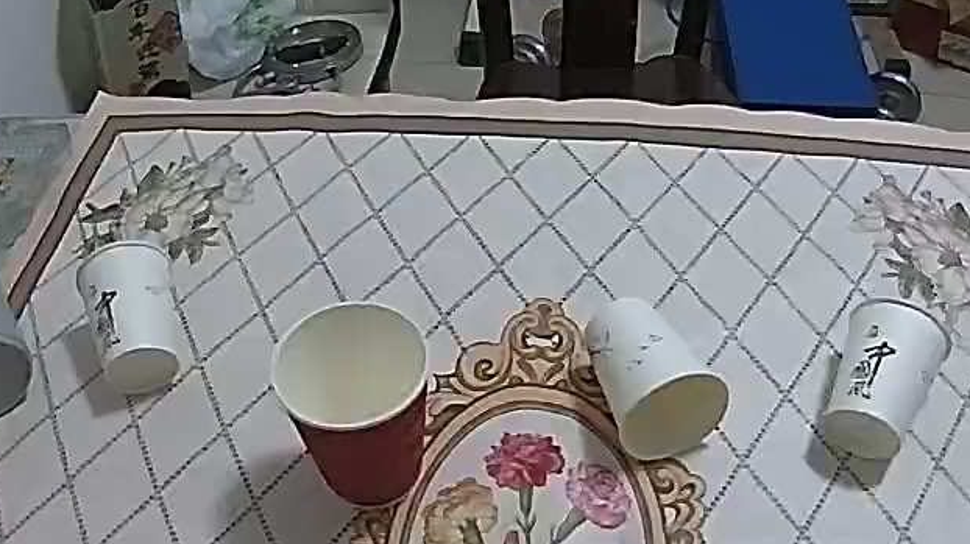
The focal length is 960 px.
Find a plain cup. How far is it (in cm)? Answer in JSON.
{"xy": [130, 301], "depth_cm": 59.9}
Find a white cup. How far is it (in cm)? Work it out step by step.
Position in the image: (668, 401)
Opposite edges: (588, 322), (700, 442)
Apparent size = sqrt((700 - 588)**2 + (442 - 322)**2) = 164 px
Actual size ~ 10.2 cm
Depth = focal length * actual size / apparent size = 960 * 10.2 / 164 = 59.7 cm
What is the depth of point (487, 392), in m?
0.625
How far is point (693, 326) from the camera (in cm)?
66.5
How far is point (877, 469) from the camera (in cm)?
58.4
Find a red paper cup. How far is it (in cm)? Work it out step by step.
Position in the image: (356, 365)
Opposite edges: (344, 500), (355, 302)
Apparent size = sqrt((355 - 344)**2 + (500 - 302)**2) = 198 px
Actual size ~ 11.6 cm
Depth = focal length * actual size / apparent size = 960 * 11.6 / 198 = 56.2 cm
